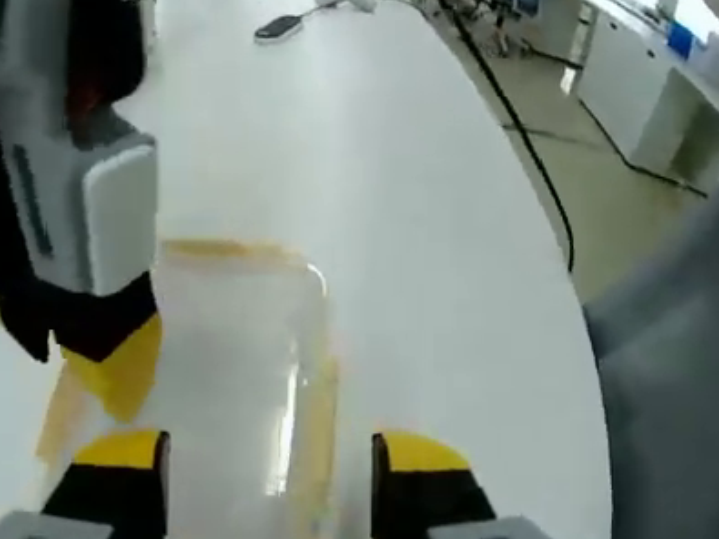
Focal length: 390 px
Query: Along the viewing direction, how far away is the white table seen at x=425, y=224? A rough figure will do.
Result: 12 inches
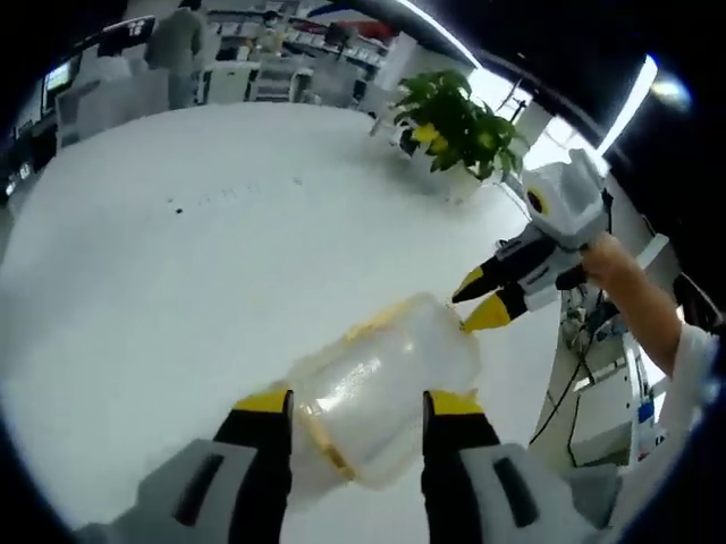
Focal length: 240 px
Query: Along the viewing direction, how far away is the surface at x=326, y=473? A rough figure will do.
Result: 6 inches
